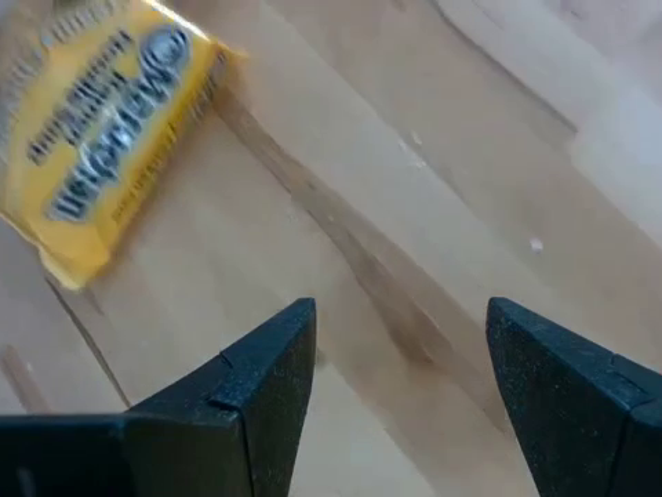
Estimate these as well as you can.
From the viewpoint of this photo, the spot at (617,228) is 174 mm away.
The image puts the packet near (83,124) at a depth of 204 mm.
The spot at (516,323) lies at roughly 87 mm from the camera.
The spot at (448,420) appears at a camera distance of 179 mm.
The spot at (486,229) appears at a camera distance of 187 mm.
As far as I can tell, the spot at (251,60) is 228 mm from the camera.
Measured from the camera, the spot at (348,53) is 215 mm away.
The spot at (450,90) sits 200 mm from the camera.
